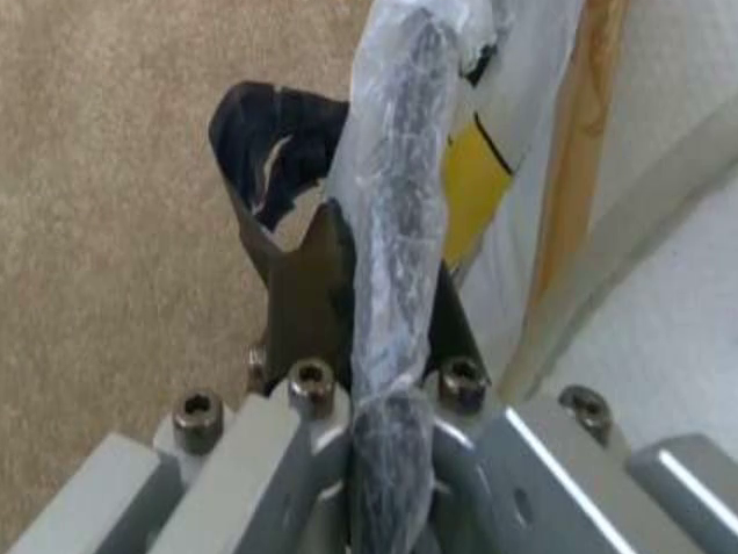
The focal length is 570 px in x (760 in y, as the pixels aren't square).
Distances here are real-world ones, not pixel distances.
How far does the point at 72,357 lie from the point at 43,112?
0.175 metres

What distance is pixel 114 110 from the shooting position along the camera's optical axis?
1.548ft

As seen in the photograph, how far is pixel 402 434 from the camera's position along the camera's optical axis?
0.098 metres

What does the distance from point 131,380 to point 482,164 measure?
33.7cm

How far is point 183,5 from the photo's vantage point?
1.707ft

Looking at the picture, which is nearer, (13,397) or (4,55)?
(13,397)

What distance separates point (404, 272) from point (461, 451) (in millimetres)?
25

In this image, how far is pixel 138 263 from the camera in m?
0.436

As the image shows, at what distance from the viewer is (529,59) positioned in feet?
0.483

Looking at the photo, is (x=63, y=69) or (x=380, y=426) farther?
(x=63, y=69)

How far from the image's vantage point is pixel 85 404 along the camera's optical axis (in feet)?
1.301

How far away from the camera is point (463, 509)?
0.331 feet

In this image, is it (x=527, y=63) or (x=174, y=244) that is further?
(x=174, y=244)

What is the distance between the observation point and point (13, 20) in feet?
1.593

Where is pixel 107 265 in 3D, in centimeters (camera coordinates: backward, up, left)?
(-42.9, 0.7, 20.9)

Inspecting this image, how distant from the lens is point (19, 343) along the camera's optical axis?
1.305ft

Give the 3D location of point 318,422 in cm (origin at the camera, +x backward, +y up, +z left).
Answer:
(-9.6, -1.8, 0.9)

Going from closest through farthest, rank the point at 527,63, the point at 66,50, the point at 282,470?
the point at 282,470 → the point at 527,63 → the point at 66,50

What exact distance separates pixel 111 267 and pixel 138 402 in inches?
3.39

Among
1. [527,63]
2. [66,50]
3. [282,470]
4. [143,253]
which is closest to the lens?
[282,470]

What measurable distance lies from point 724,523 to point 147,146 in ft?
1.534

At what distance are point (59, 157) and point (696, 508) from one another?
0.488 meters

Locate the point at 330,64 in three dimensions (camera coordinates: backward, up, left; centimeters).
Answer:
(-53.3, 15.1, 3.8)
